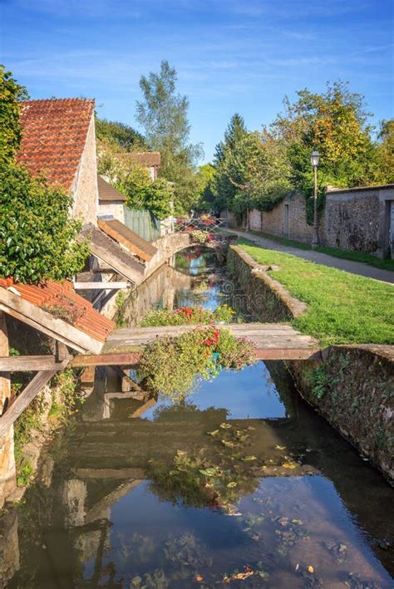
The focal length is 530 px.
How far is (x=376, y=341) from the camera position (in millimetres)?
8398

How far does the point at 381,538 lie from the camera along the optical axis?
574cm

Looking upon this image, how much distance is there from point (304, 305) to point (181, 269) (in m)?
23.0

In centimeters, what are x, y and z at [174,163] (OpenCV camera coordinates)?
(-196, -1167, 4694)

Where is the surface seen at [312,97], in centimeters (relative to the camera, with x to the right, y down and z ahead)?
(690, -1181, 3167)

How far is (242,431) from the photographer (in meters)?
8.81

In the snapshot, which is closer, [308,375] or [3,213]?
[3,213]

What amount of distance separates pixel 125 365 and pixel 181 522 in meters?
4.40

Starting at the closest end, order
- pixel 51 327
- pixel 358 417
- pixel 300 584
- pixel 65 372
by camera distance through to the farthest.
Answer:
pixel 300 584
pixel 51 327
pixel 358 417
pixel 65 372

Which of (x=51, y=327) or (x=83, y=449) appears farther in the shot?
(x=83, y=449)

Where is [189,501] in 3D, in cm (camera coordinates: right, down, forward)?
(-10, 270, 689)

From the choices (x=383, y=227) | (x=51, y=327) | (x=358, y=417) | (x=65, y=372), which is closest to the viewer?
(x=51, y=327)

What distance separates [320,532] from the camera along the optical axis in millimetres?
5953

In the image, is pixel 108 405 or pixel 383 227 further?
pixel 383 227

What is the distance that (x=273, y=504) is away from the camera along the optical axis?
6.63 metres

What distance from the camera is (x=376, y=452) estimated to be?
23.1 ft

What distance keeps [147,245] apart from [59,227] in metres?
8.94

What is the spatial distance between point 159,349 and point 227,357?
1113 millimetres

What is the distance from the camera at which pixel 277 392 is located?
10.8 meters

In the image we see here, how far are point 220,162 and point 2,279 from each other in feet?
197

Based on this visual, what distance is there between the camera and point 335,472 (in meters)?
7.30

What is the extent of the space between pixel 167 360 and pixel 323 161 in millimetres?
19895

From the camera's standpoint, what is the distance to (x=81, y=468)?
7.89 metres
